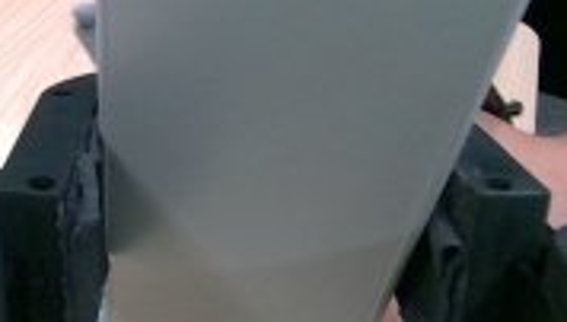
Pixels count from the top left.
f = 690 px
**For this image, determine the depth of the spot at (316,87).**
7.3 centimeters

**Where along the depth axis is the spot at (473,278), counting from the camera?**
8.4 centimeters

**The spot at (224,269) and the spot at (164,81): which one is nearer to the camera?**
The spot at (164,81)

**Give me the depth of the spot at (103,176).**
8.7 centimeters

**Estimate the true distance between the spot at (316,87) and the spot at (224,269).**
3.2 centimeters

